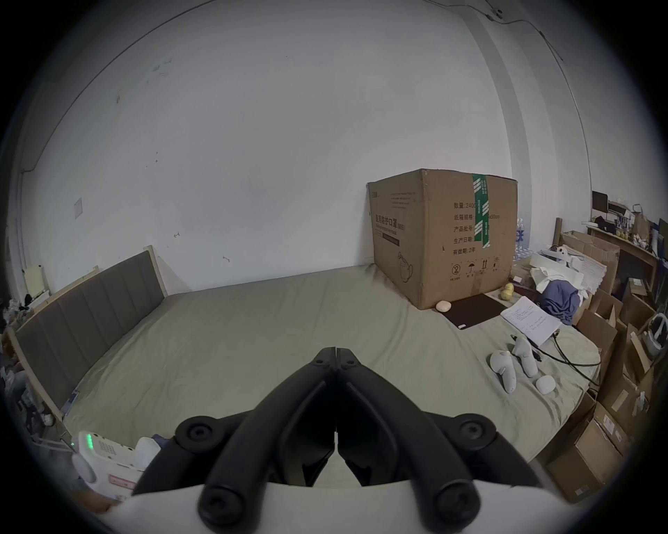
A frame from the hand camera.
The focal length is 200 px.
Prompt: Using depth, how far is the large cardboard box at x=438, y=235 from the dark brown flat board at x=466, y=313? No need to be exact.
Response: I'd say 299 mm.

